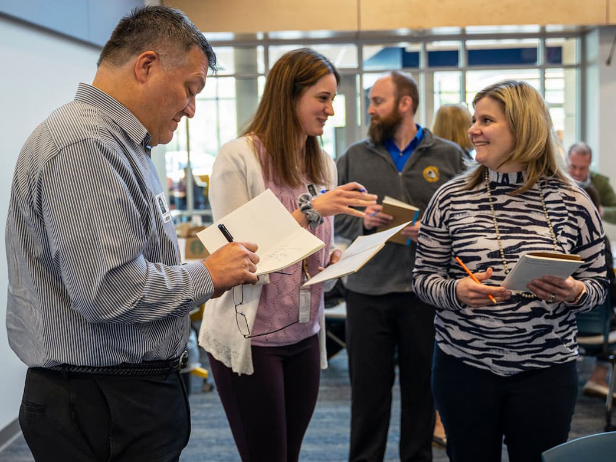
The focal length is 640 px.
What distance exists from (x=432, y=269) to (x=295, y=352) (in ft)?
1.71

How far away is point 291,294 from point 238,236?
1.22 ft

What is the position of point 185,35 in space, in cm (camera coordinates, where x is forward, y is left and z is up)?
(133, 26, 41)

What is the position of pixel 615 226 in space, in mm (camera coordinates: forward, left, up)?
(8533, -4144, 63)

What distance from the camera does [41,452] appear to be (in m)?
1.31

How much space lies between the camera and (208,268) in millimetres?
1335

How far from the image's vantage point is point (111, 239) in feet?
3.81

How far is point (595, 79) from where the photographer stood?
8.59 meters

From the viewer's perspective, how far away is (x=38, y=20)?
13.9 ft

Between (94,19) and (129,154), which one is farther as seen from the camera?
(94,19)

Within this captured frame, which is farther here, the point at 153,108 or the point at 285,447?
the point at 285,447

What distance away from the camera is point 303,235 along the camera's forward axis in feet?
5.82

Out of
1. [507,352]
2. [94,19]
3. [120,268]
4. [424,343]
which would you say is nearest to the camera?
[120,268]

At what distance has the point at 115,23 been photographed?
607cm

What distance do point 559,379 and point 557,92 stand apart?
8.33 meters

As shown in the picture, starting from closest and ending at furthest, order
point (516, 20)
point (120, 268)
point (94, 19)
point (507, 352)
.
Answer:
point (120, 268) → point (507, 352) → point (94, 19) → point (516, 20)

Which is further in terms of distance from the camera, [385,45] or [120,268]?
[385,45]

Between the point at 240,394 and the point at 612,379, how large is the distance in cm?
265

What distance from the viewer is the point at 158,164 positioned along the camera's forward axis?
8770mm

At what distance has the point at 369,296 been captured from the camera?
276 cm

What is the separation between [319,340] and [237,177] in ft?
2.14

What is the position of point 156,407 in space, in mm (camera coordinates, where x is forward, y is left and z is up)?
(1361, 322, -375)

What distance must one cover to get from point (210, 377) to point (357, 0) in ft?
18.1
